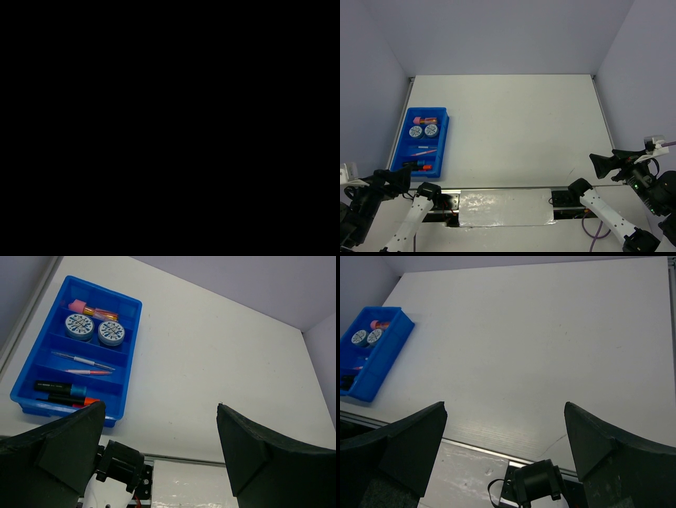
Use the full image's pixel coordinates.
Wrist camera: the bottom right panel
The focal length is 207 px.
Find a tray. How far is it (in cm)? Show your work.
Position in the image: (388, 355)
Edges: (342, 395), (392, 306)
Size in pixels = √((392 − 342)² + (395 − 306)²) = 102 px
Actual size ≈ 35.1 cm
Depth = focal length × actual size ÷ size in pixels = 207 × 35.1 ÷ 102 = 71.2 cm
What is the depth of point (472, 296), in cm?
79.3
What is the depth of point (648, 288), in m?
0.61
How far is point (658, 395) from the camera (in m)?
0.47
